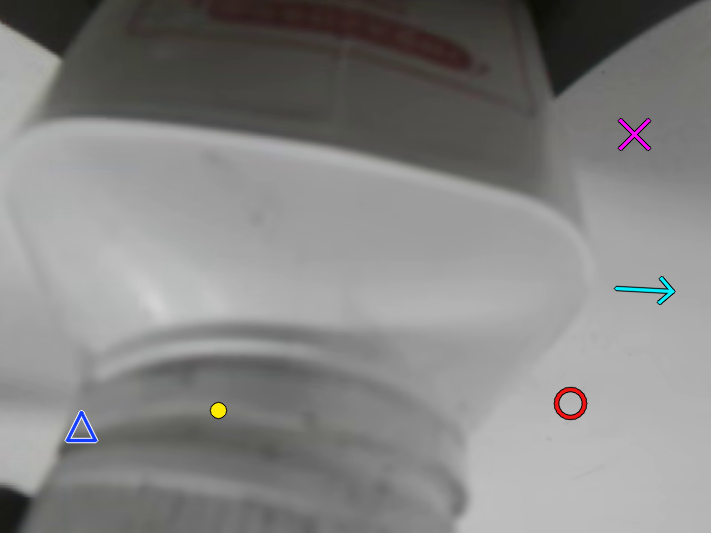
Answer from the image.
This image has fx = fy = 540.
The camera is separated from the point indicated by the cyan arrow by 0.167 m.
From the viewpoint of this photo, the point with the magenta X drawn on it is 0.127 m away.
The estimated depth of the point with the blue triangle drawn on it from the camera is 0.281 m.
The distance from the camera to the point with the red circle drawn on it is 0.224 m.
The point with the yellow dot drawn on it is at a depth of 0.249 m.
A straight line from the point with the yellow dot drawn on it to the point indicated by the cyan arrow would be 0.187 m long.
